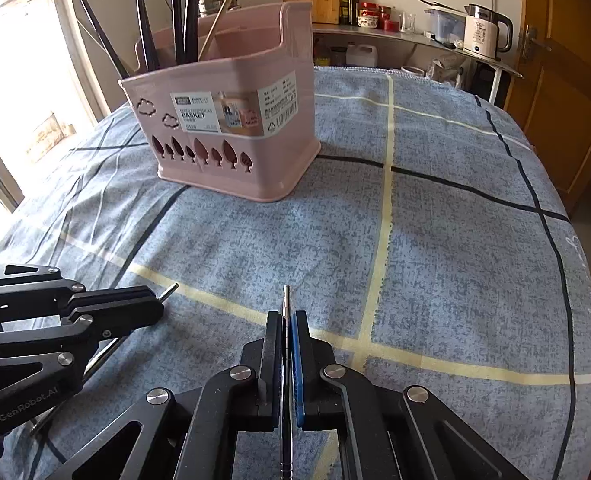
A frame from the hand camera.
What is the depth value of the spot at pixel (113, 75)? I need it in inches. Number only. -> 36.1
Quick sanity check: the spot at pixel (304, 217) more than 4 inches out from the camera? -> yes
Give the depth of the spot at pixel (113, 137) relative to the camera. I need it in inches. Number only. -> 12.7
